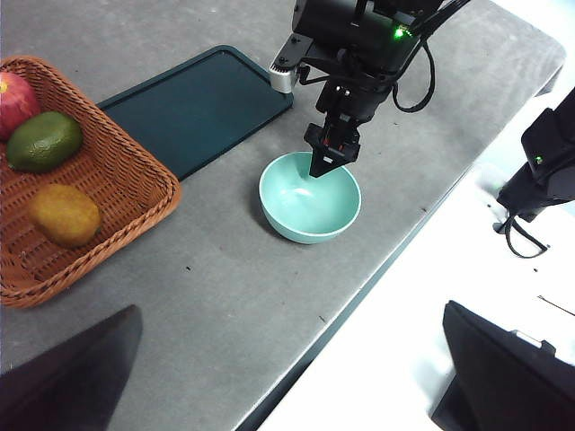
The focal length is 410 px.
The gap from the gripper tips to the bowl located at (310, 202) is around 16 inches.
The gap from the gripper tips to the yellowish fruit is around 14 inches.
The gap from the gripper tips to the wicker basket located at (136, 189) is around 15 inches.
The gap from the gripper tips to the green fruit is around 17 inches.
